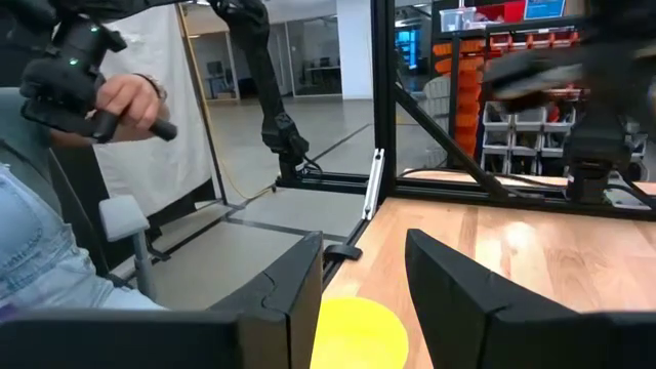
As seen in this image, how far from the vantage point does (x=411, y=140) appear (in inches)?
148.43

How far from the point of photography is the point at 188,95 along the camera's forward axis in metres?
2.309

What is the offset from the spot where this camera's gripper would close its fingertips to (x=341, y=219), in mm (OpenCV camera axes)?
(92, 216, 2311)

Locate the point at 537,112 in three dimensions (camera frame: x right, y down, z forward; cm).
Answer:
(126.0, -45.2, 198.7)

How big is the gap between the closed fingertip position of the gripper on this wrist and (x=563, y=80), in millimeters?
207

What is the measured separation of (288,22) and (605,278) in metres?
5.508

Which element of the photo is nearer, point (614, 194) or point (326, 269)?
point (326, 269)

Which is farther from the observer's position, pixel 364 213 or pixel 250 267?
pixel 250 267

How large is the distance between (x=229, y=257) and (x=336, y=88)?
156.26 inches

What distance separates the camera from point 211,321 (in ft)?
0.115

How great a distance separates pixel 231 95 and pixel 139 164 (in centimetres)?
333.1

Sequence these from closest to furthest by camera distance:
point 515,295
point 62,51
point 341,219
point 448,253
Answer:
point 515,295 < point 448,253 < point 62,51 < point 341,219

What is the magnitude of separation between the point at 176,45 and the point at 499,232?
2.282m

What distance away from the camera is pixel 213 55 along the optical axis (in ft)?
16.044

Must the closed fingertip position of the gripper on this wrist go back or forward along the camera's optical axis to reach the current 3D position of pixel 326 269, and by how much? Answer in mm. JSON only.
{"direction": "forward", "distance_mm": 400}

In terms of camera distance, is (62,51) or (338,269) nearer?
(62,51)

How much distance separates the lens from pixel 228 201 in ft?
9.393

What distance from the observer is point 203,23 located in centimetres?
442.6

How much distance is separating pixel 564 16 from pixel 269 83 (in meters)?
1.898

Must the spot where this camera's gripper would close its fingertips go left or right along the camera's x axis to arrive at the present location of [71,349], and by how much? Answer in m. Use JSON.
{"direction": "left", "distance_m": 0.039}

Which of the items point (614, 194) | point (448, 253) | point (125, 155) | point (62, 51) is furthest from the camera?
point (125, 155)

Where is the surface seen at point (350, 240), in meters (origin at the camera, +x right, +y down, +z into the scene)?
(0.038, 0.091, 0.575)

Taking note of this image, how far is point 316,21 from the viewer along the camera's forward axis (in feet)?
16.787

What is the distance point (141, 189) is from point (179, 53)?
920 mm

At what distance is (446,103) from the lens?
2568mm

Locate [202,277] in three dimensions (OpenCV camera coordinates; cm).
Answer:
(-71.8, 51.5, 190.8)

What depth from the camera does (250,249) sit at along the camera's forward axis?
214.8 cm
